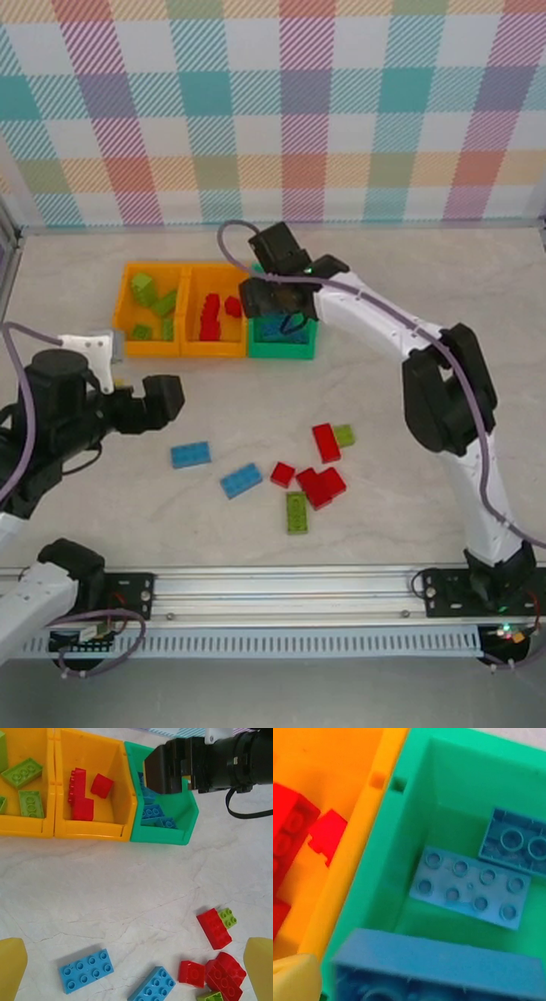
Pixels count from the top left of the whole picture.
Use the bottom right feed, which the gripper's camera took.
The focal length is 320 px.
the green bin at pixel [447, 769] forward distance from tips along the gripper's axis = 0.09 m
finger alignment to the green bin at pixel [447, 769] = right: 0.00 m, then up: 0.04 m
